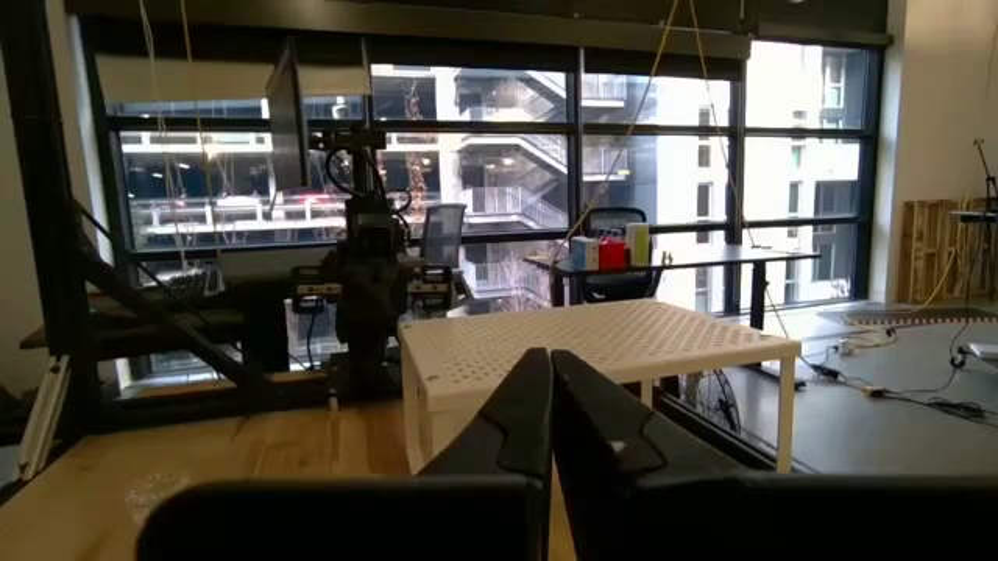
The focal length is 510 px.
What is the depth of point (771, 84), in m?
4.288
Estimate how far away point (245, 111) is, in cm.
312.7
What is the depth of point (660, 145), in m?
4.099
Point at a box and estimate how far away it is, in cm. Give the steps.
Position in the image: (640, 234)
Edge pixels: (637, 223), (637, 265)
Span in the image = 265 - 223 = 42 px
Actual span ~ 21.2 cm
Depth = focal length * actual span / span in the image = 510 * 21.2 / 42 = 257.4 cm
